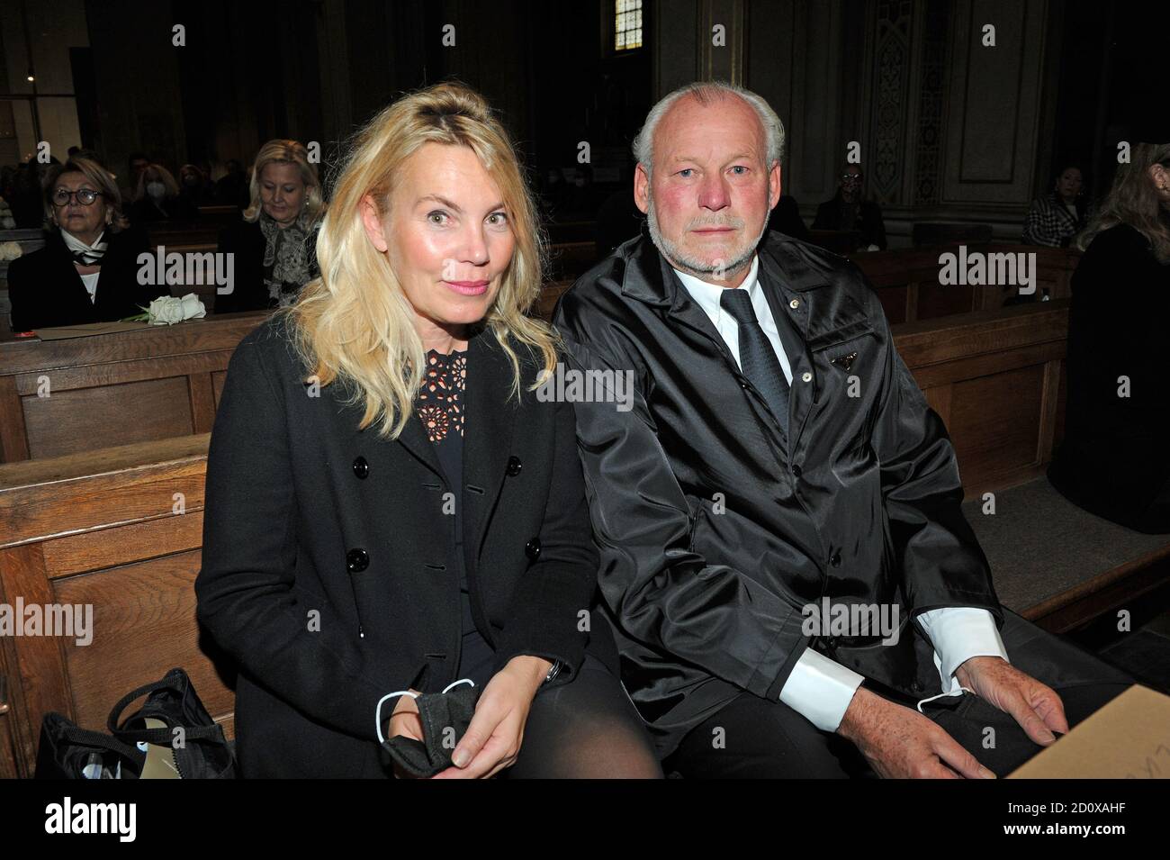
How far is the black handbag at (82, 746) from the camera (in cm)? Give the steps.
Edge pixels: (36, 755), (145, 755)
Actual span ~ 16.8 cm
Span in pixels = 145 - 36 = 109 px
Focal length ~ 920 px
Depth = focal length * actual span / span in pixels = 920 * 16.8 / 109 = 141.8 cm
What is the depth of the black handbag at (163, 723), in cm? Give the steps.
Edge pixels: (166, 672), (234, 778)
Actual span ~ 20.6 cm
Span in pixels = sqrt((234 - 166)**2 + (778 - 672)**2) = 126 px
Depth = focal length * actual span / span in pixels = 920 * 20.6 / 126 = 150.4 cm
